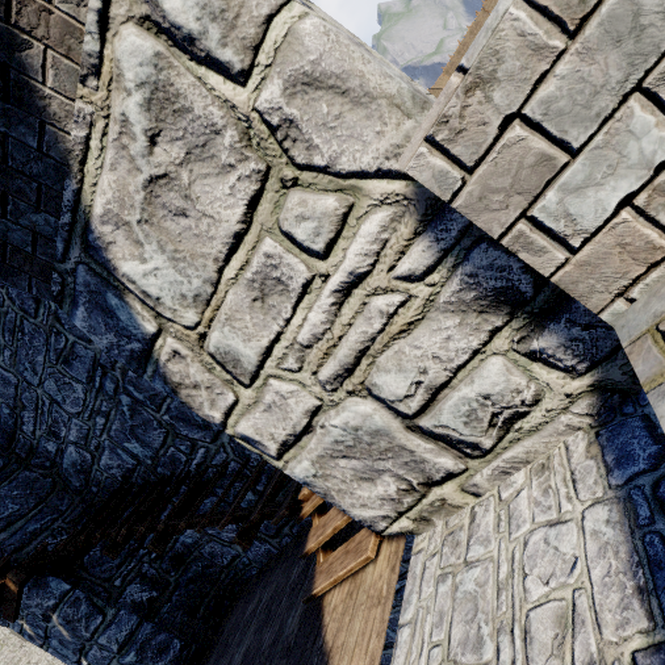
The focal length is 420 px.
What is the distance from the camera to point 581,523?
5.55ft

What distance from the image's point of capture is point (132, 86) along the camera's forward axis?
1.99m

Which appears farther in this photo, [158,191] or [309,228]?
[158,191]

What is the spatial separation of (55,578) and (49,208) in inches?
255

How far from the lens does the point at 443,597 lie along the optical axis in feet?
7.26

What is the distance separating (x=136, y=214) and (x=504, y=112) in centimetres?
186

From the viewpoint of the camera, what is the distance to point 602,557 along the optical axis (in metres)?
1.50

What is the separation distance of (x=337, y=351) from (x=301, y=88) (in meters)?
1.24

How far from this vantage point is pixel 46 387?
6.33 metres

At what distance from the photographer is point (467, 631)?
1.89 m

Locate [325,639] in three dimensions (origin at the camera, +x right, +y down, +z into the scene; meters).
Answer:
(-0.05, 2.35, 3.14)

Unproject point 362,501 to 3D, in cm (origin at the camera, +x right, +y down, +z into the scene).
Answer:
(21, 116, 284)

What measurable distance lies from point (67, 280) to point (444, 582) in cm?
290

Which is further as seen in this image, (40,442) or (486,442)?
(40,442)

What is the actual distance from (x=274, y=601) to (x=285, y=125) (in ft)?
17.2

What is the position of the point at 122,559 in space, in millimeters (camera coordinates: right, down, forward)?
(-3534, 3858, 7201)

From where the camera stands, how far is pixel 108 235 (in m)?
2.46

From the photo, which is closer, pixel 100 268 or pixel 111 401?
pixel 100 268

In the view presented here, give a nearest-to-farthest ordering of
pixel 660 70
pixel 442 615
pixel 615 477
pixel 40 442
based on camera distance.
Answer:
pixel 660 70
pixel 615 477
pixel 442 615
pixel 40 442

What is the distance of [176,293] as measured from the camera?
249 cm

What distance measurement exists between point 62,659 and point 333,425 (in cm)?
840

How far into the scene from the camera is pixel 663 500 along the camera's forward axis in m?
1.43

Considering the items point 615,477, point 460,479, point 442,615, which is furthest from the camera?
point 460,479
